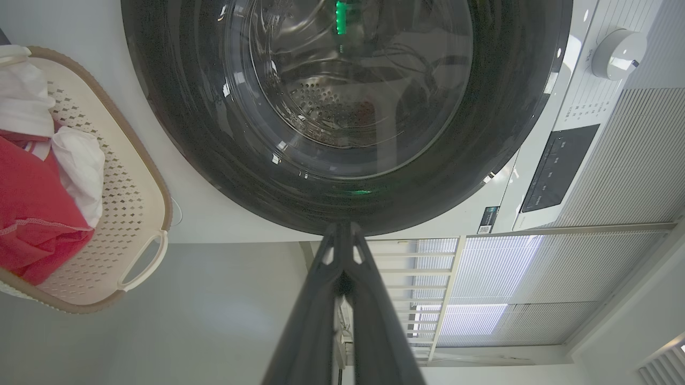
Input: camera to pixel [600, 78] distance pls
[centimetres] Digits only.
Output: 34.7
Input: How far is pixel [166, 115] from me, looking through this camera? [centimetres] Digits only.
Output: 34.6
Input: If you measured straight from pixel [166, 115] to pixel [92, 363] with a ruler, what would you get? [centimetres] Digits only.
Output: 46.8
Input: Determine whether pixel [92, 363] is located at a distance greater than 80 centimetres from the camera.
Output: no
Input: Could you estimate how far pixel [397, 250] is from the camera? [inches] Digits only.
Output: 78.9
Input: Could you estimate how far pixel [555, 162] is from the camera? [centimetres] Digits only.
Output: 42.7
